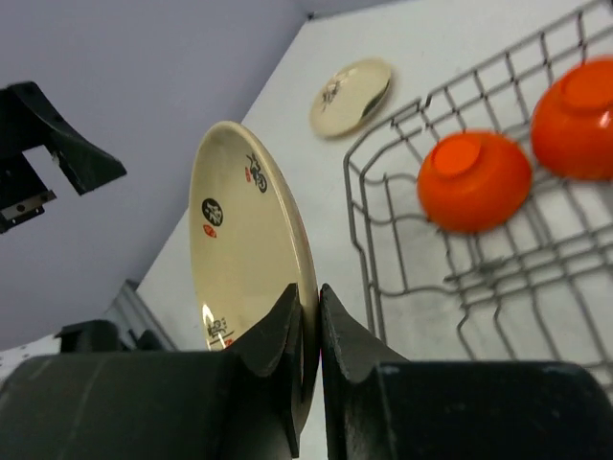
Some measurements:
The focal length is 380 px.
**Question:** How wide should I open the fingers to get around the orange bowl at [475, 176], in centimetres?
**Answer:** It measures about 10.1 centimetres.

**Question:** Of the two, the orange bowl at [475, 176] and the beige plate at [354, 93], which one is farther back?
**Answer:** the beige plate

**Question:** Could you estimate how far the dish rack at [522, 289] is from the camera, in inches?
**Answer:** About 12.6 inches.

